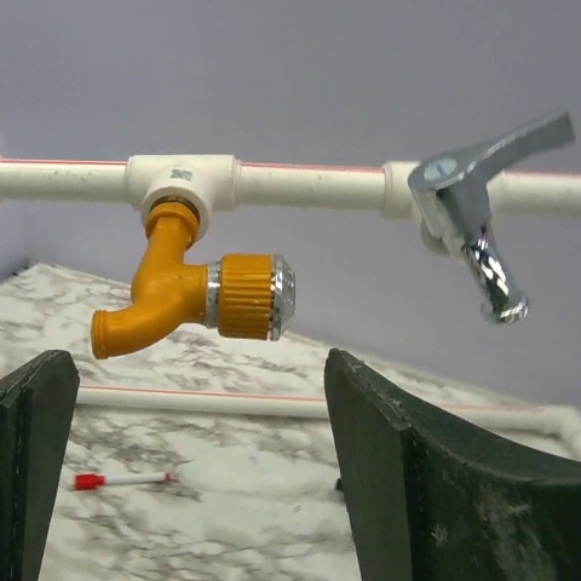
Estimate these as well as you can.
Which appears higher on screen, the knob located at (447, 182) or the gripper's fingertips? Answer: The knob located at (447, 182)
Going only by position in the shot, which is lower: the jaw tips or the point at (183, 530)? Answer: The point at (183, 530)
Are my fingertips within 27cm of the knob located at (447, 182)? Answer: Yep
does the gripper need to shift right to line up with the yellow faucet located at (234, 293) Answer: Yep
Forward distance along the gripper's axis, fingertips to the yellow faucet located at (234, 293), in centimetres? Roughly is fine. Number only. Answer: 6
